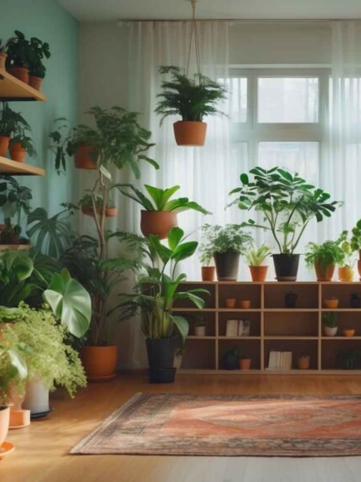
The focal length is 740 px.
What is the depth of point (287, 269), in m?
6.156
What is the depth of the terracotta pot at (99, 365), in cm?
581.6
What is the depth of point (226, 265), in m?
6.164
